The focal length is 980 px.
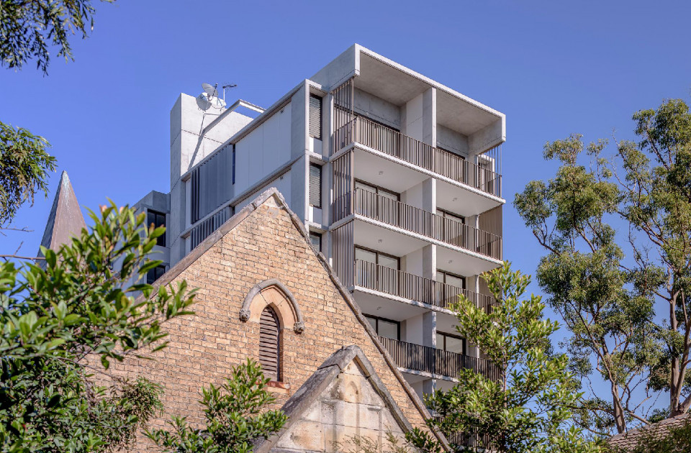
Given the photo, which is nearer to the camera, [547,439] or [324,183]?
[547,439]

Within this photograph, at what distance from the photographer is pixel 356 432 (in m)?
14.3

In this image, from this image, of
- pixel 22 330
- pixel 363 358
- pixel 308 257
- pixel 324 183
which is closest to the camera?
pixel 22 330

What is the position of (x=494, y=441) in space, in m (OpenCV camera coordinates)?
(2.45, 3.53, 16.05)

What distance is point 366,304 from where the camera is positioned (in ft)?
127

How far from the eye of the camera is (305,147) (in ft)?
125

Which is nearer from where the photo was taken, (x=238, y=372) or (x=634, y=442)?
(x=238, y=372)

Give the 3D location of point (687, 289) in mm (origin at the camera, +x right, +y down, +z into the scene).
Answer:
(12124, 2236, 34781)

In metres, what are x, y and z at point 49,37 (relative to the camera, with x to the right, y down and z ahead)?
(-4.24, -2.71, 14.03)

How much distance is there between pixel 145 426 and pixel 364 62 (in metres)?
26.0

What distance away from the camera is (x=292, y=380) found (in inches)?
709

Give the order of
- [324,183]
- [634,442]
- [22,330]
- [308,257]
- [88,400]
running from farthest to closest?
[324,183] → [634,442] → [308,257] → [88,400] → [22,330]

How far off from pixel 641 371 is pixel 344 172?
43.6 ft

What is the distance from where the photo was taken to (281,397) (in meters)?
17.7

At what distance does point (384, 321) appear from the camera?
1599 inches

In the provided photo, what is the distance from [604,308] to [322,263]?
19.4m

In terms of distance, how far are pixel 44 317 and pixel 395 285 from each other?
31516mm

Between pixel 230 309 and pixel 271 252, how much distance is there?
4.99 feet

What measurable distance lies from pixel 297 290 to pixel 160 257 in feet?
92.7

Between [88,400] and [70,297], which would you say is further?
[88,400]

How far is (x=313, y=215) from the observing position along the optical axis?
38.2m

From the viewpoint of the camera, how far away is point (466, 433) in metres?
16.6

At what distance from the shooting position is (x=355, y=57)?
38.0 meters
